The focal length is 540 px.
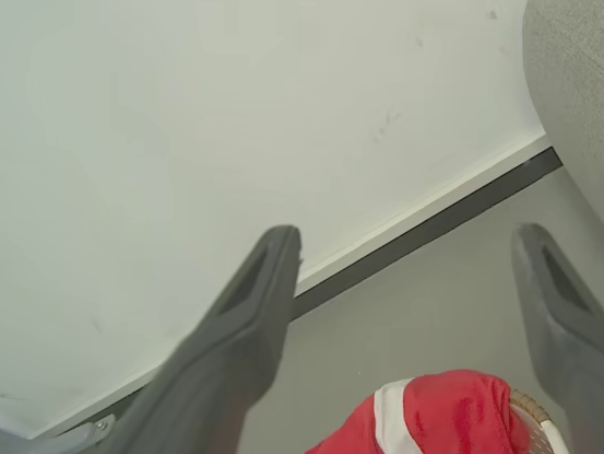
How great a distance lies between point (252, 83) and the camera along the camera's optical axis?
670 mm

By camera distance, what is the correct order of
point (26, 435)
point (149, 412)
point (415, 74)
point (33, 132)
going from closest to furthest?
point (149, 412), point (415, 74), point (33, 132), point (26, 435)

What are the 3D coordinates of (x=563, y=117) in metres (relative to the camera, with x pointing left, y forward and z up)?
(-0.209, 0.390, 0.089)

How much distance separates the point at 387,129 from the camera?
0.691 m

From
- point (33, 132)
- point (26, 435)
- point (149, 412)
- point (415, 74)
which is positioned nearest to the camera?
point (149, 412)

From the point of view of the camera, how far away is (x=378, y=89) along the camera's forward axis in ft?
2.160

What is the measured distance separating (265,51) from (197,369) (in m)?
0.607

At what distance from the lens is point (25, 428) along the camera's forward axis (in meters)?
1.111

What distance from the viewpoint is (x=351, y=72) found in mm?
650

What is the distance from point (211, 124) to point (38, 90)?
0.649ft

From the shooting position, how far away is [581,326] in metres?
0.073

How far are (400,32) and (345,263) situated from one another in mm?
354

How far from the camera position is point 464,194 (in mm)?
723

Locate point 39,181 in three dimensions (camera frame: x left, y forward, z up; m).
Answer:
(0.336, 0.777, 0.061)

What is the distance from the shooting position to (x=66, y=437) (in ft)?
3.319

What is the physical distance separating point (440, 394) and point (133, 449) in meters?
0.413

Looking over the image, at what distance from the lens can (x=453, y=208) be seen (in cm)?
75.8

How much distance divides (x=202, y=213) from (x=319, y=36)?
0.307 meters

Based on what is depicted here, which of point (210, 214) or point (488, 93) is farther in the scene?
point (210, 214)

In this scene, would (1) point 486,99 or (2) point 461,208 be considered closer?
(1) point 486,99

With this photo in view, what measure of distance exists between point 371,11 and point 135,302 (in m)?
0.582

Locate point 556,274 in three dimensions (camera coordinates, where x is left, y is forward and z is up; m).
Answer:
(-0.045, 0.086, -0.008)

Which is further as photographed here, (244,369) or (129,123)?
(129,123)
